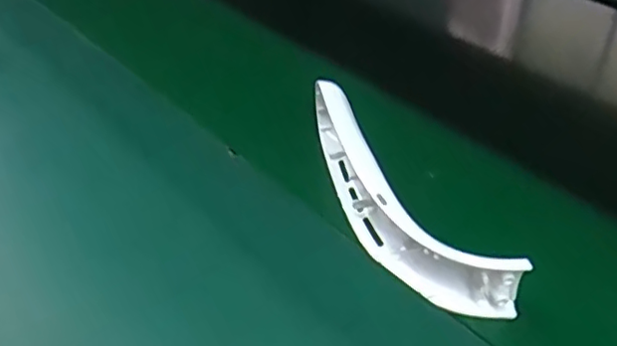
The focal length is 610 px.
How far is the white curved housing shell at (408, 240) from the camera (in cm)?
37.2
